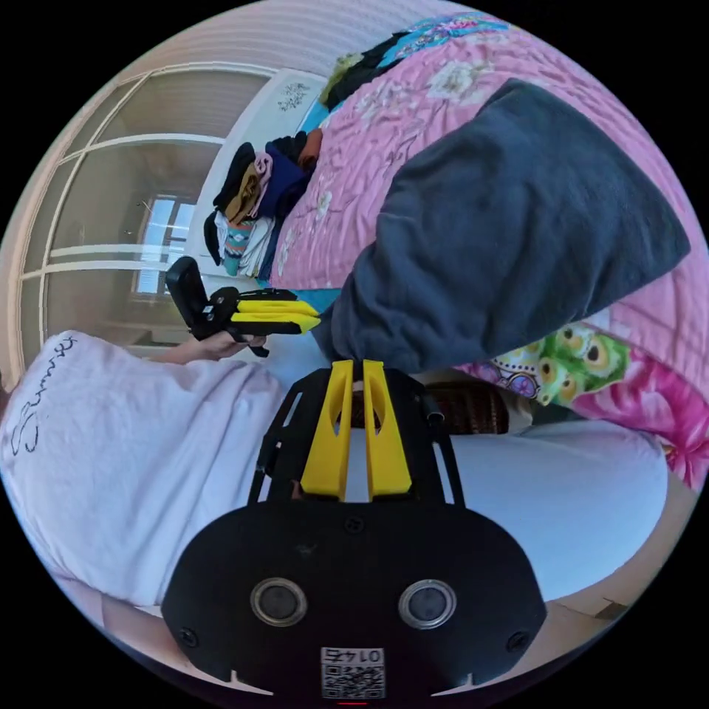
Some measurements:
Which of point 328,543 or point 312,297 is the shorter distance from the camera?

point 328,543

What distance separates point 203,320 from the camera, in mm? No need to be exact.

Somewhere near 212 mm.

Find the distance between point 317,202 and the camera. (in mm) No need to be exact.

I'd say 480 mm.

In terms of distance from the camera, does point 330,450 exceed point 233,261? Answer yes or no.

No.

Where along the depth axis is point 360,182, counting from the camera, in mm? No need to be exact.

Maybe 322 mm.

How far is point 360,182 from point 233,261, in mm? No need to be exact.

It comes to 756 mm.

